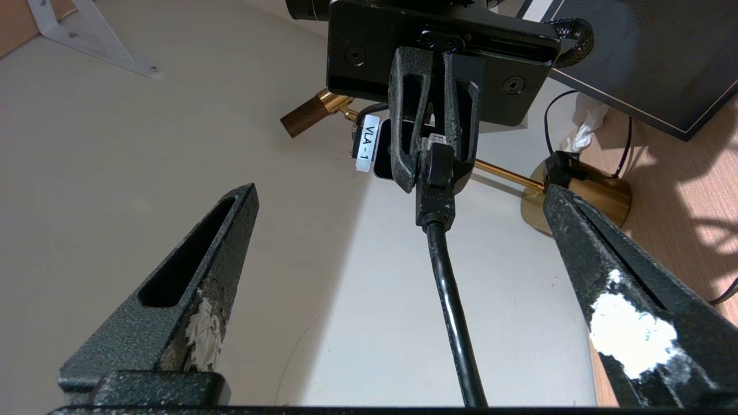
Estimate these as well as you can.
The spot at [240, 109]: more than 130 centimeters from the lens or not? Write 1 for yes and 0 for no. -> 0
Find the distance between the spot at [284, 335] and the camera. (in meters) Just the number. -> 0.394
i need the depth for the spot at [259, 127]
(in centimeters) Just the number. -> 52.6
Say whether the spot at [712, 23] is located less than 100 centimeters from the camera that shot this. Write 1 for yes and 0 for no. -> 1
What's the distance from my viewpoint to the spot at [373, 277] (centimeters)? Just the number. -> 46.9
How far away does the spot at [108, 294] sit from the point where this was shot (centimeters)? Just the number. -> 35.6
